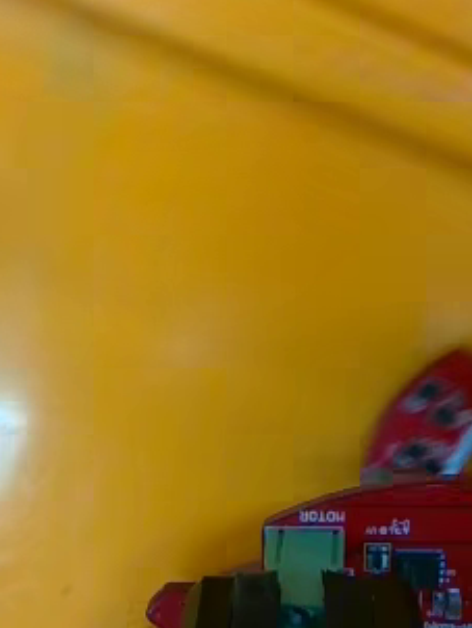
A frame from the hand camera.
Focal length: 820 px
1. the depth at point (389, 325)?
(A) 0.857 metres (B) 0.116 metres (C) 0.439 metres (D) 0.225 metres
(D)
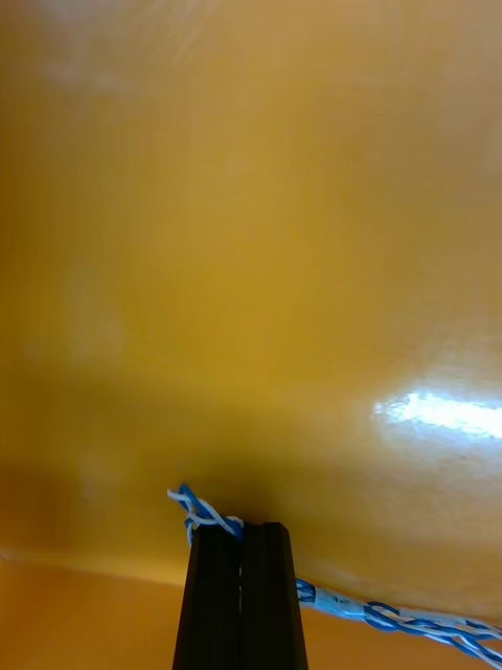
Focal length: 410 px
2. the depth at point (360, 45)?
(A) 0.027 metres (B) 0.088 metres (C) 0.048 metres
(C)
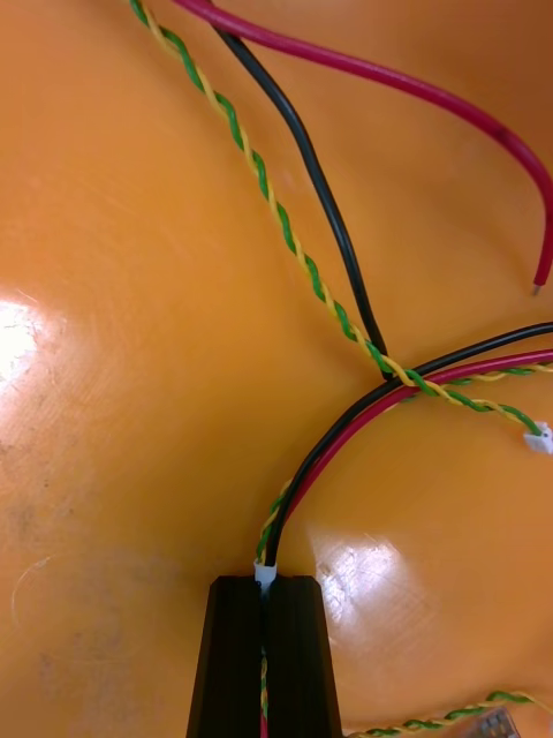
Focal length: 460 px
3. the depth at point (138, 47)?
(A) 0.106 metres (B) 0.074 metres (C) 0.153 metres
(B)
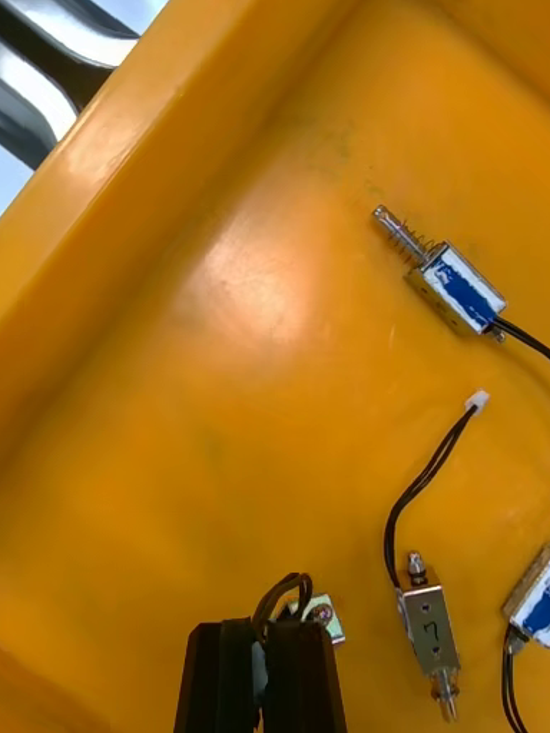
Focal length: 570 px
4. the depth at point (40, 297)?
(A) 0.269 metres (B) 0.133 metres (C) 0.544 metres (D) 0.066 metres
(B)
